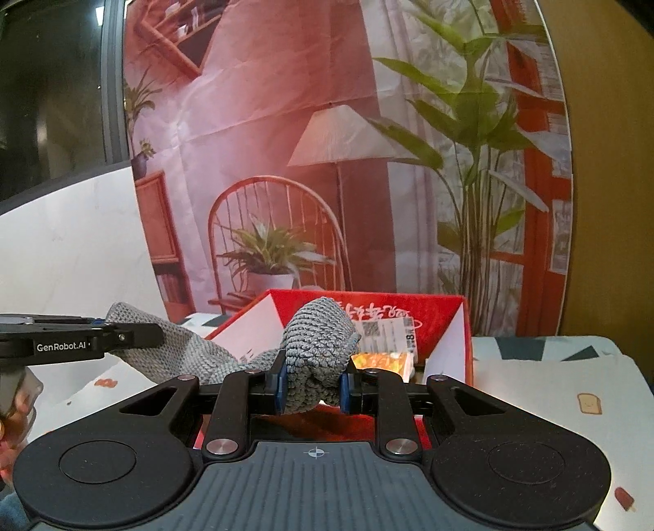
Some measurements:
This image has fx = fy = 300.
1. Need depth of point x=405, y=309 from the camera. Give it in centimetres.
42 centimetres
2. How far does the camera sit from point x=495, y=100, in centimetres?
43 centimetres
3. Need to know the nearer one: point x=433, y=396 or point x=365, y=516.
Point x=365, y=516
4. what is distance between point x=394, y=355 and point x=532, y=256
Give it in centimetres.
40 centimetres
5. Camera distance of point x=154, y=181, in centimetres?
87 centimetres
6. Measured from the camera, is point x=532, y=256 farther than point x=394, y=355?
Yes
